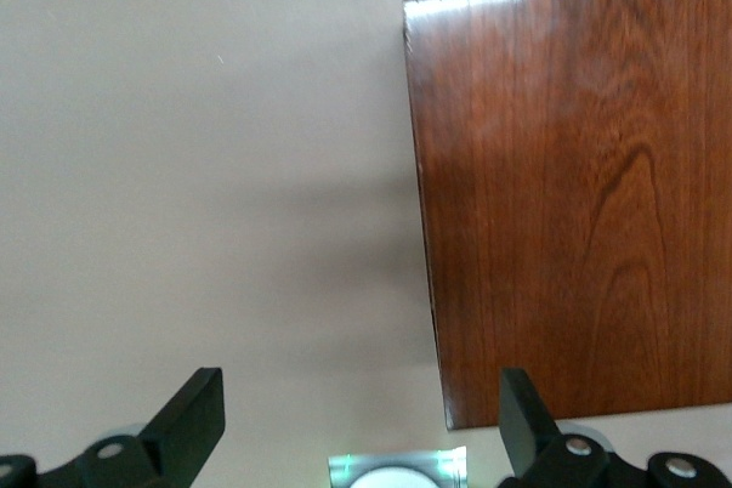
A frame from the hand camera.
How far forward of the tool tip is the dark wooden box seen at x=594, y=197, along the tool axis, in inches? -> Approximately 7.2 in
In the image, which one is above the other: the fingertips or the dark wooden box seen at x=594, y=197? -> The dark wooden box seen at x=594, y=197
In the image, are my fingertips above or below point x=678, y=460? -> Above
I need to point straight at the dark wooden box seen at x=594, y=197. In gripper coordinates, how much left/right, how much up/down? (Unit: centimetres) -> Right 15.7 cm, up 5.0 cm
